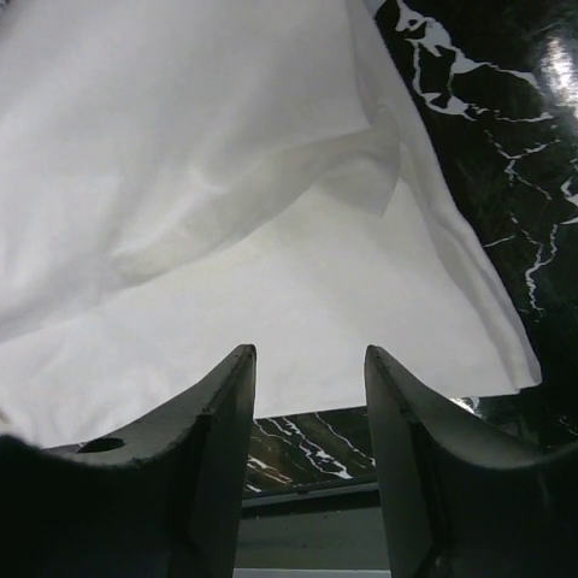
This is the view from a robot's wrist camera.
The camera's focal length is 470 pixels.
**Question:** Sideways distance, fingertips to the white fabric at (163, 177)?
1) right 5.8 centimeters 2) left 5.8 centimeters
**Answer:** 2)

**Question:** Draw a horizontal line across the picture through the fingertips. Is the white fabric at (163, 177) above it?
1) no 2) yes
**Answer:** 2)

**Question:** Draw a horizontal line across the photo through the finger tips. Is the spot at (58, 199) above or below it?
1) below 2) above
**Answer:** 2)

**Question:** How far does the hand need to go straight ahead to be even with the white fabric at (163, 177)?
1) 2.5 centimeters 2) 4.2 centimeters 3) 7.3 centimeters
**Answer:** 3)

